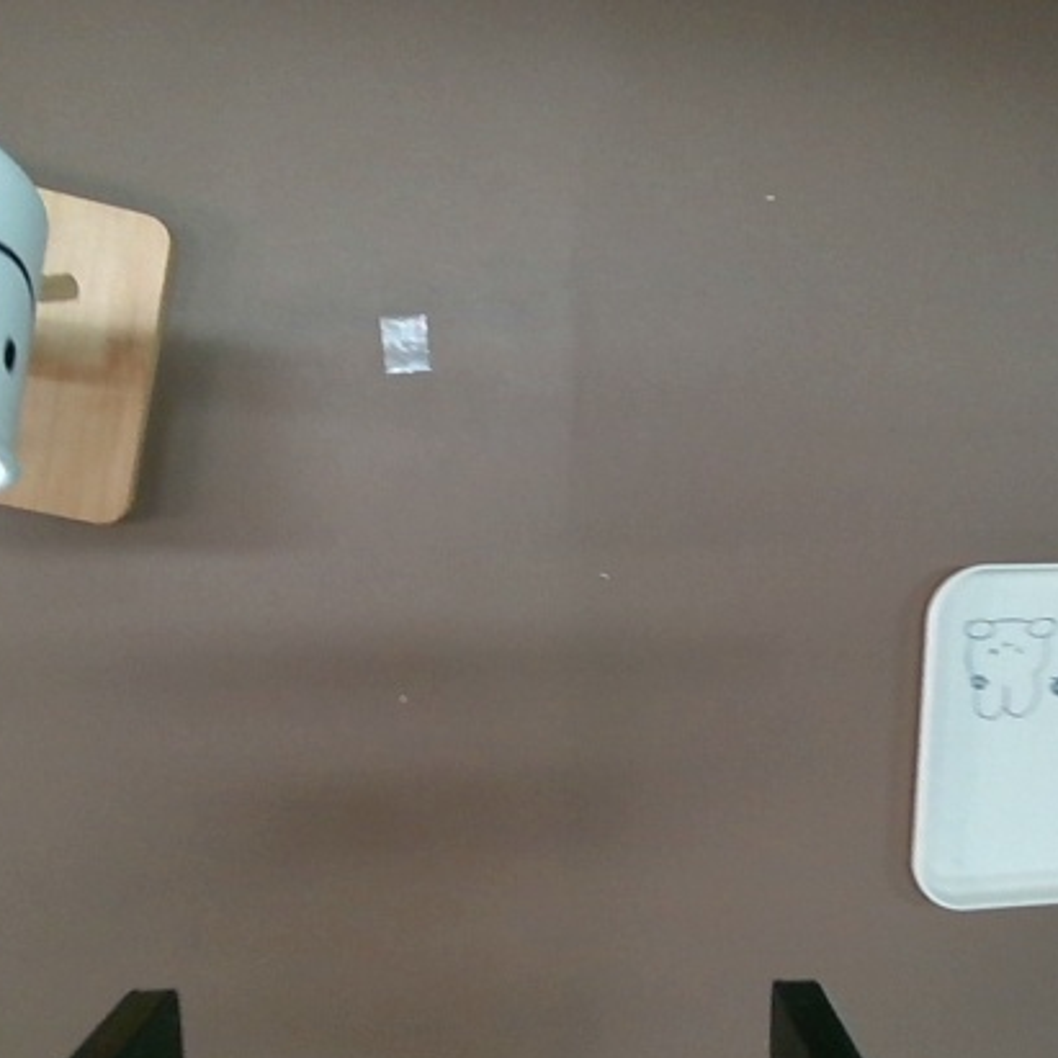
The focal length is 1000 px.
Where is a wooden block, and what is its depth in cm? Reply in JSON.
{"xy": [93, 361], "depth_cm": 51.2}
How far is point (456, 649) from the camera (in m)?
0.569
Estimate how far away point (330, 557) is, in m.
0.551
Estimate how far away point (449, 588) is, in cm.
56.2
